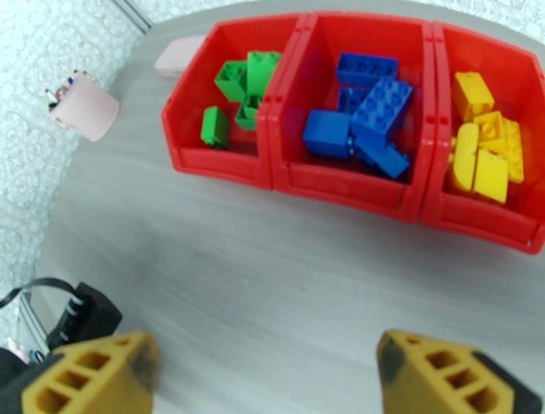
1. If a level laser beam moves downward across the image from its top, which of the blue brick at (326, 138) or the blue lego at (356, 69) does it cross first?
the blue lego
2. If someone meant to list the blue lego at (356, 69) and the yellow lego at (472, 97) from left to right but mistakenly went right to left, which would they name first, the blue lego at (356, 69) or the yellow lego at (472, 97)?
the yellow lego
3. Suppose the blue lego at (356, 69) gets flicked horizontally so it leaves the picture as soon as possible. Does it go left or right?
right
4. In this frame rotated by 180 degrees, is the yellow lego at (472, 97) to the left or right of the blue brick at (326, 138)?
left
